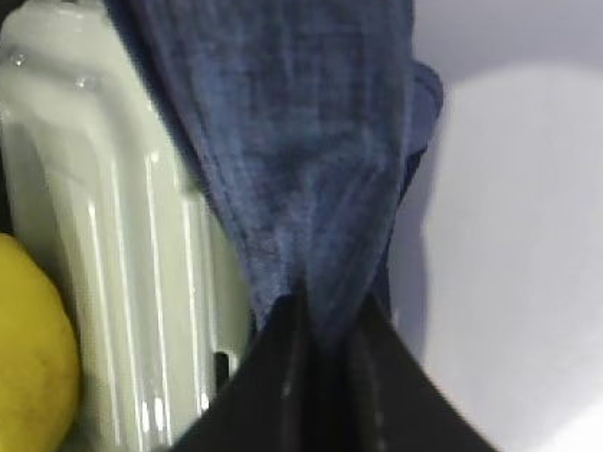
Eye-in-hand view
[request] Estimate depth: point 79,235. Roughly is fine.
[reply] 0.17 m.
[request] From where the camera stands, is point 546,303 or point 102,98 closer?
[reply] Point 102,98.
[request] Camera distance of point 531,159? Roughly is fine.
[reply] 0.17 m.
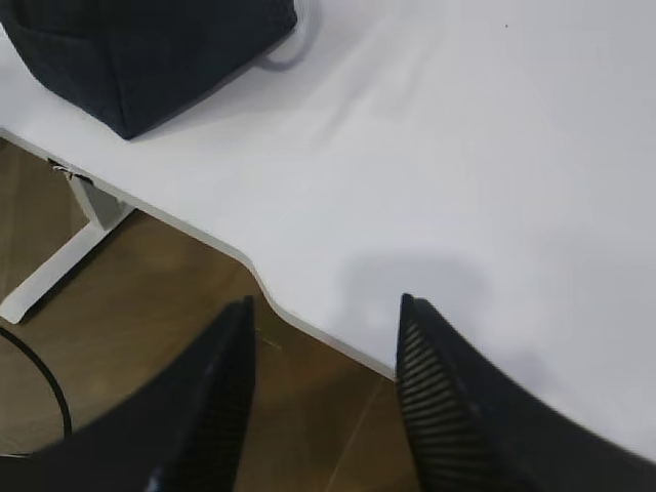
[request] Estimate depth: point 106,172. Roughly is fine.
[reply] 0.42 m.
[request] From where the camera stands, is point 271,65 or point 559,401 closer?
[reply] Point 559,401.
[request] Camera distance of point 321,309? Roughly is fine.
[reply] 0.36 m.
